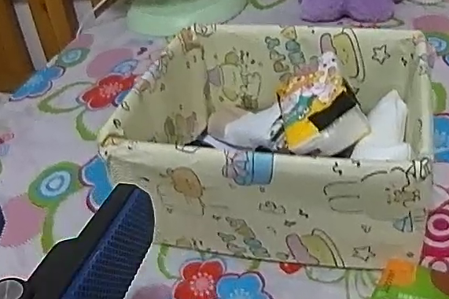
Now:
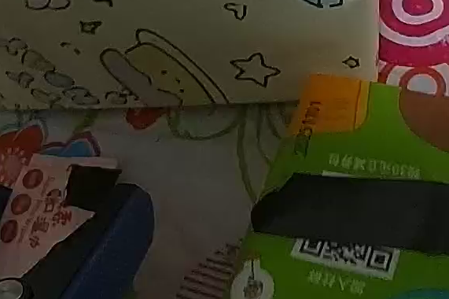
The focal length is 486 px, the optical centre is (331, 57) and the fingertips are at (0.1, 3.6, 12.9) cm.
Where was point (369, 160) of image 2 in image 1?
[415, 296]
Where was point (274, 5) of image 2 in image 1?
[383, 228]
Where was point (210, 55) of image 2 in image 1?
[345, 244]
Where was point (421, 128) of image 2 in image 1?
[439, 285]
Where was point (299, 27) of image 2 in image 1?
[390, 238]
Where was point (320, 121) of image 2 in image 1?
[394, 279]
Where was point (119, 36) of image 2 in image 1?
[302, 229]
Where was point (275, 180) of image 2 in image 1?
out of view
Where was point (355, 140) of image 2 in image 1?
[410, 288]
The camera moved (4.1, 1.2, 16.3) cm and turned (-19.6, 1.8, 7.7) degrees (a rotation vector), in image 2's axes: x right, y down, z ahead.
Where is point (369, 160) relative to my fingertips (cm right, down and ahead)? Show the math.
In image 1: (415, 296)
Lens distortion: too large to triangulate
Depth ~ 11.5 cm
Right of the camera = (x - centre x) * depth / focal length = (369 - 331) * 11.5 / 486 = 0.9 cm
Down from the camera = (y - centre y) * depth / focal length = (160 - 57) * 11.5 / 486 = 2.4 cm
Offset = (right, down, depth) - fingertips = (0.9, 2.4, 11.5) - (0.1, 3.6, 12.9) = (0.8, -1.2, -1.4) cm
Between the fingers? maybe
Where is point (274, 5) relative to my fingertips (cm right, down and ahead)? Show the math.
In image 1: (383, 228)
Lens distortion: small
Corrected for the turn = (383, 228) rotated by (19.6, -1.8, -7.7) degrees = (375, 48)
Parallax in x = 375 - 274 = 101 px
Pixels from centre = 375 - 331 = 44 px
Depth = (focal length * move right - pixels from centre * move ahead) / parallax = (486 * 4.1 - 44 * 16.3) / 101 = (1992.6 - 717.2) / 101 = 1275.4 / 101 = 12.6 cm
Right of the camera = (x - centre x) * depth / focal length = (274 - 331) * 12.6 / 486 = -1.5 cm
Down from the camera = (y - centre y) * depth / focal length = (5 - 57) * 12.6 / 486 = -1.3 cm
Offset = (right, down, depth) - fingertips = (-1.5, -1.3, 12.6) - (0.1, 3.6, 12.9) = (-1.6, -4.9, -0.3) cm
Between the fingers? no
